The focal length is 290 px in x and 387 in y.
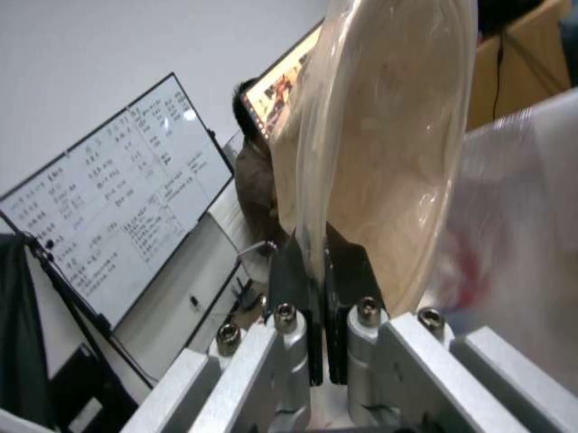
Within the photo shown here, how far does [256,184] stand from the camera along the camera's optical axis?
1.512m

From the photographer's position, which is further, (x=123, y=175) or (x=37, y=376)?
(x=123, y=175)

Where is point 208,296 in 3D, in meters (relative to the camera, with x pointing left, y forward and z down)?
(0.727, 2.661, 0.533)

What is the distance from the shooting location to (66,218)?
188.6 centimetres

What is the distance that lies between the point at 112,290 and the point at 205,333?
851 millimetres

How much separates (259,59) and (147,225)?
182.5 centimetres

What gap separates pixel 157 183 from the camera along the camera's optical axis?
7.536 feet

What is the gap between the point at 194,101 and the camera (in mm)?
2637

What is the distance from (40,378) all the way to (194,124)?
2006 mm

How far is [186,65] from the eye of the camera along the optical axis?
2623mm

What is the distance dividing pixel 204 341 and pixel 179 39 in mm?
2041

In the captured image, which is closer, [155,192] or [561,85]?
[561,85]

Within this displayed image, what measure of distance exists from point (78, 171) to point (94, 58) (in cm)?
67.6

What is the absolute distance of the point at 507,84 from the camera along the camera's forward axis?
1.245 meters

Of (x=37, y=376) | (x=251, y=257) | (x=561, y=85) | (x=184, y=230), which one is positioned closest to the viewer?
(x=37, y=376)

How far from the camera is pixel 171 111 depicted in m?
2.440

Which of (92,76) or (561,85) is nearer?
(561,85)

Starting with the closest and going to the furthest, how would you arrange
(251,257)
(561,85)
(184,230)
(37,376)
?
(37,376), (561,85), (251,257), (184,230)

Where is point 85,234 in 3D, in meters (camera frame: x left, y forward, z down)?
(1.353, 1.942, 0.078)

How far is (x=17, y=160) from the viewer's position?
1789 mm

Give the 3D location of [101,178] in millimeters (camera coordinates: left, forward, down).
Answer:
(1310, 2041, -210)

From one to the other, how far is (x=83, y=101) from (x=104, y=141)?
0.250 meters

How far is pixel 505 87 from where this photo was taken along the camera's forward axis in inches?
49.35
